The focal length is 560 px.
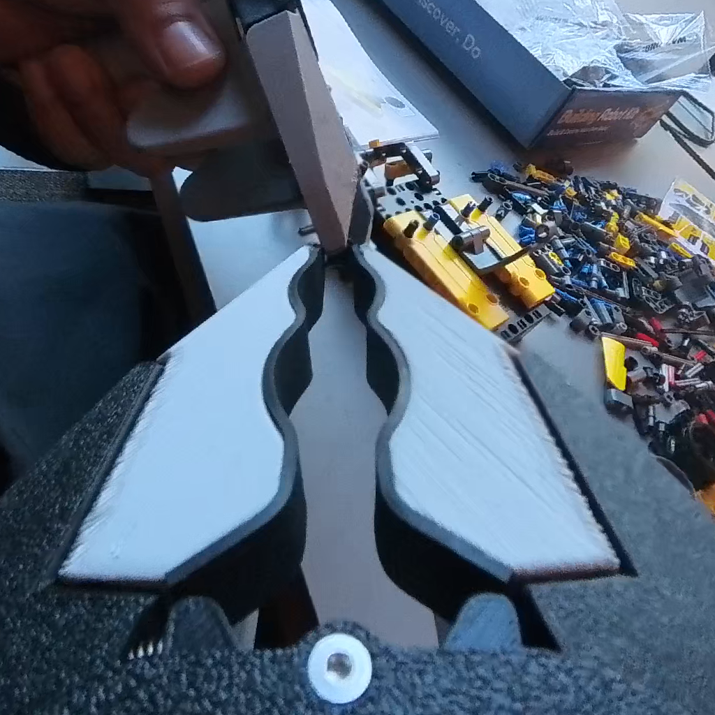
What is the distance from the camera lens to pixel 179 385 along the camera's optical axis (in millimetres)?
91

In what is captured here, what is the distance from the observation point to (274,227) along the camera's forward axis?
0.28 m

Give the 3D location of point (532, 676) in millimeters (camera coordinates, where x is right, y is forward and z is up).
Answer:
(16, 55, -28)

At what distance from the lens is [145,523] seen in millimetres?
70

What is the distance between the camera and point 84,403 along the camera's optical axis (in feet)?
0.93

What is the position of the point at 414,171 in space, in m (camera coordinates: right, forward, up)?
(0.032, 0.313, 0.108)

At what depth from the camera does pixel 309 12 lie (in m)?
0.42

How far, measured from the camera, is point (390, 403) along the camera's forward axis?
0.361ft

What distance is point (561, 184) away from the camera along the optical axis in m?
0.41

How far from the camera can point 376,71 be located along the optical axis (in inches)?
16.63

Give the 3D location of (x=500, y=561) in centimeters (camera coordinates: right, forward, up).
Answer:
(1.6, 6.8, -2.3)

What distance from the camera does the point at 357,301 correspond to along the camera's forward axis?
0.14m
